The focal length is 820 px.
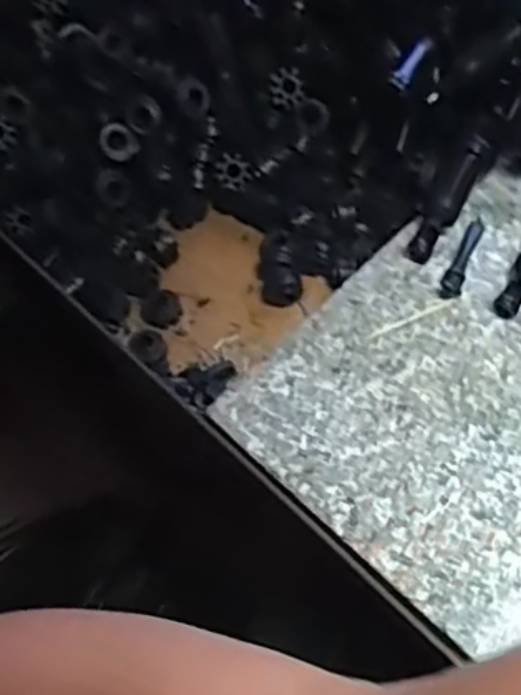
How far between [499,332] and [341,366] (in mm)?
80

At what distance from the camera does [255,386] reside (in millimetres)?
409

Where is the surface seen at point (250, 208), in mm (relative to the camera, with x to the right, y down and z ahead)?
(-3, -72, 479)

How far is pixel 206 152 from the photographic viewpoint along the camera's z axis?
476 millimetres

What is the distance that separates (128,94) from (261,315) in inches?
5.22

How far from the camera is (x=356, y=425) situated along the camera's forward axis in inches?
15.36

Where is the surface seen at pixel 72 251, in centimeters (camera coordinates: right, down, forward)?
(-9.6, -4.6, 47.1)

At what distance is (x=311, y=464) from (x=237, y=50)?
230 mm

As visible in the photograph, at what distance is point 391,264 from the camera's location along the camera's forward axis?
1.420 feet

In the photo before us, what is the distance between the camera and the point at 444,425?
38.4 centimetres

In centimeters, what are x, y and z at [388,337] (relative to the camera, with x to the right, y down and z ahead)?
(6.4, -0.4, 41.1)

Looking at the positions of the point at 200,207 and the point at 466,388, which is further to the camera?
the point at 200,207

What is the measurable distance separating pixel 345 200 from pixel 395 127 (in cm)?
4.4

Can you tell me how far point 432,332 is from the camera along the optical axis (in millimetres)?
409

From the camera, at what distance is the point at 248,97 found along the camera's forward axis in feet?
1.59

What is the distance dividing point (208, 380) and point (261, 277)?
6.9cm

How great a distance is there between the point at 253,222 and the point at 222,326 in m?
0.06

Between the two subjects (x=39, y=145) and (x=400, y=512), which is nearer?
(x=400, y=512)

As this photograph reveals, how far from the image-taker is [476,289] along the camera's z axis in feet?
1.38

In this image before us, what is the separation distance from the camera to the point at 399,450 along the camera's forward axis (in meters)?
0.38

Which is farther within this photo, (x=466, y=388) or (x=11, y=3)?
(x=11, y=3)
